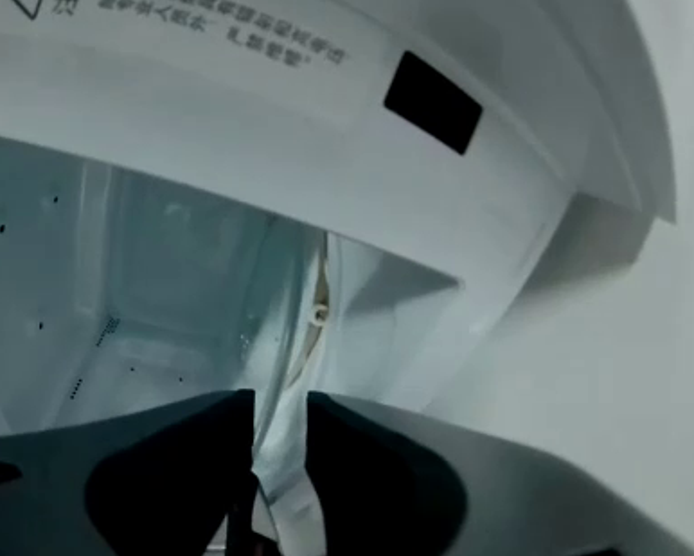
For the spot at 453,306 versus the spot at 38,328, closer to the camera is the spot at 453,306.
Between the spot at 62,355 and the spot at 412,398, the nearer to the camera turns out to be the spot at 412,398.
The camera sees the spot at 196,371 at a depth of 0.32 metres.
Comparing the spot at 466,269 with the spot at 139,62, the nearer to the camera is the spot at 139,62.
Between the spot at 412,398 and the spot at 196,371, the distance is 0.31 metres.
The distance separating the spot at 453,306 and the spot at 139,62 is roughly 0.09 metres.
